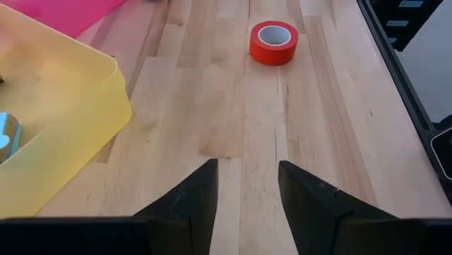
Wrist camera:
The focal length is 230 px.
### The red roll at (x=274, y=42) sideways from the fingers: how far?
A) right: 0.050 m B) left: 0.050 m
A

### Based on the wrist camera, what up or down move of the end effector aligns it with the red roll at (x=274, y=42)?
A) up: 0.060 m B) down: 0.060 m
A

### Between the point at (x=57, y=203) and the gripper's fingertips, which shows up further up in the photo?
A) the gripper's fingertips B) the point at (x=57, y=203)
A

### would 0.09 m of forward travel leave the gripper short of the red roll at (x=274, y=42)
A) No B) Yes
B

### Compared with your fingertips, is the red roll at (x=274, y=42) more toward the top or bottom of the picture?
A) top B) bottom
A

